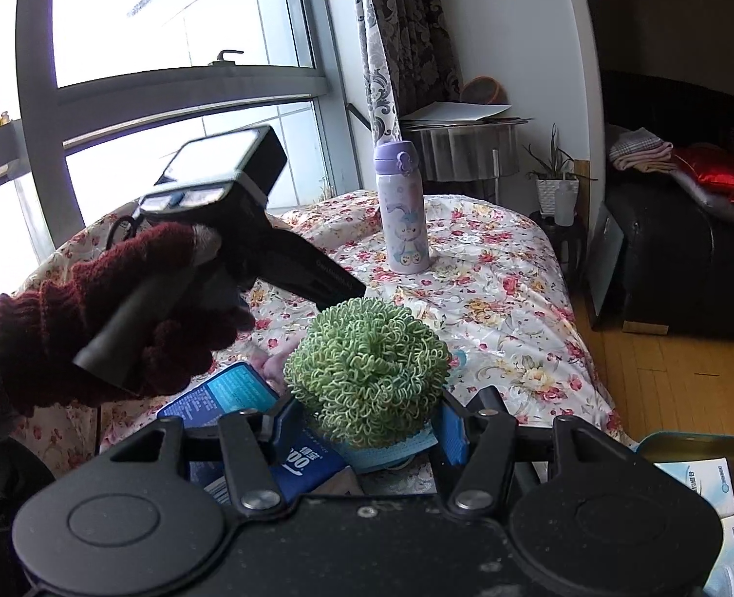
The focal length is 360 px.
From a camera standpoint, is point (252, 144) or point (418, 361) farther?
point (252, 144)

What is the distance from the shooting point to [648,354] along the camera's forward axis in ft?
2.462

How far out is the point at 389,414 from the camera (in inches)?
4.20

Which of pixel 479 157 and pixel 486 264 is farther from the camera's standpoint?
pixel 479 157

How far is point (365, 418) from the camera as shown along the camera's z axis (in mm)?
106

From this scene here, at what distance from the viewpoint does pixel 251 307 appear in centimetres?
49.8

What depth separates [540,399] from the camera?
0.268m

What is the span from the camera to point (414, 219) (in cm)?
48.2

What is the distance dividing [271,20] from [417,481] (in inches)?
62.09

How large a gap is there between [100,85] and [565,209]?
1.178 meters

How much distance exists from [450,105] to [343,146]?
0.524 meters

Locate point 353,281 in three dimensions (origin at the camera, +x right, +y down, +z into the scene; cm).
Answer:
(-0.9, -1.2, 24.9)

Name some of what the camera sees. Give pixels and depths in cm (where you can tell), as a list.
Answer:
- green curly scrubber ball [366, 371]: 11.1 cm
- light blue face mask [395, 452]
- pink cloth [278, 364]
- blue packet [234, 395]: 25.4 cm

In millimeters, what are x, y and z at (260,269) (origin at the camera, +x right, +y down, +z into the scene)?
(-71, -19, 234)

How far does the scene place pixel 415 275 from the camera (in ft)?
1.665

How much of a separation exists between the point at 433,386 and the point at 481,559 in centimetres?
7.4

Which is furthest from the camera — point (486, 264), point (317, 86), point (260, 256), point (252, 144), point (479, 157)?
point (317, 86)

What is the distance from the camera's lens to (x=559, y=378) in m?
0.286
